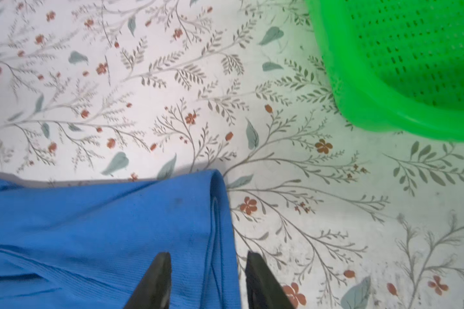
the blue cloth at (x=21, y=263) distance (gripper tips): 22.5 cm.
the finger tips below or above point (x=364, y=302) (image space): Above.
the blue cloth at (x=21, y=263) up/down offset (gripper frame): Down: 10.8 cm.
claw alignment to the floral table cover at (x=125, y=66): Left: 10.3 cm / up: 4.3 cm.
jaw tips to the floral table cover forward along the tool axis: 22.8 cm.
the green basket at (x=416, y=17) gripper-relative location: Right: 21.7 cm / up: 9.4 cm / forward: 18.9 cm.
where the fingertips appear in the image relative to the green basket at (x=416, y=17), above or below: Below.
